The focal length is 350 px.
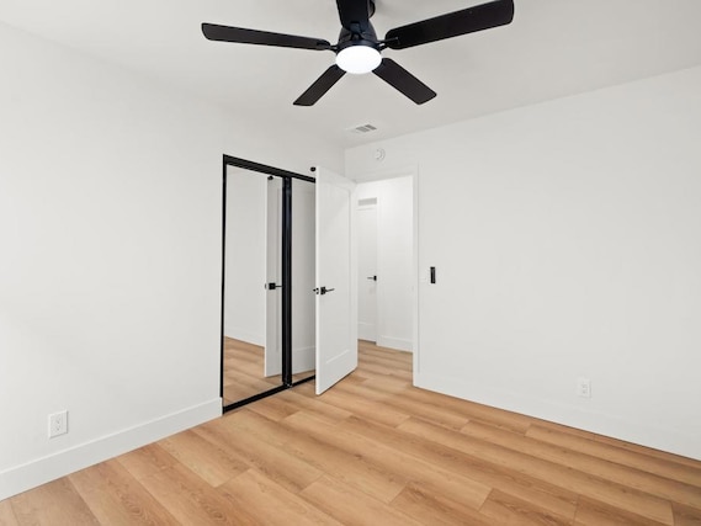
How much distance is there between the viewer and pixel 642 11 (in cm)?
175

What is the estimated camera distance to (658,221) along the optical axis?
2345mm

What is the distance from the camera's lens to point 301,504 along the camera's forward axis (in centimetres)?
188

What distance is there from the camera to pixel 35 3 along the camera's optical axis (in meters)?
1.83

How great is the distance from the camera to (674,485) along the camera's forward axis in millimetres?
1938

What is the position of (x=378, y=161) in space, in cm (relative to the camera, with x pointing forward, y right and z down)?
(388, 32, -112)

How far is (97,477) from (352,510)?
155 centimetres

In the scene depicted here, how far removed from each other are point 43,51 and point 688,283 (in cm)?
427

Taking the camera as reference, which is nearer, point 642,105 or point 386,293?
point 642,105

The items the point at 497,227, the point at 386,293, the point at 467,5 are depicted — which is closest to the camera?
the point at 467,5

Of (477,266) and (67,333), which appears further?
(477,266)

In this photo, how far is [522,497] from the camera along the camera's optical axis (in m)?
1.88

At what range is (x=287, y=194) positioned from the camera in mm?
3631

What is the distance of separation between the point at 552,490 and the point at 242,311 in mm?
3241

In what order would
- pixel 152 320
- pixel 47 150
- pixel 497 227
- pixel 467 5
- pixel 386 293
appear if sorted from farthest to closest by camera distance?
pixel 386 293 > pixel 497 227 > pixel 152 320 > pixel 47 150 > pixel 467 5

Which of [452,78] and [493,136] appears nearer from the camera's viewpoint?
[452,78]

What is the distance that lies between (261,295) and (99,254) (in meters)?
1.77

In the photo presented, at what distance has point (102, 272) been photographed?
92.5 inches

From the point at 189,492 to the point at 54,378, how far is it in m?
1.05

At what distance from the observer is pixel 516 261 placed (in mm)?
2967

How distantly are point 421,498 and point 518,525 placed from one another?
482mm

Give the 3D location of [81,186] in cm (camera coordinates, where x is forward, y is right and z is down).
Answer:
(226, -167, -48)

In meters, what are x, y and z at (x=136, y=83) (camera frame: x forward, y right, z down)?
(2.49, -1.47, -1.24)
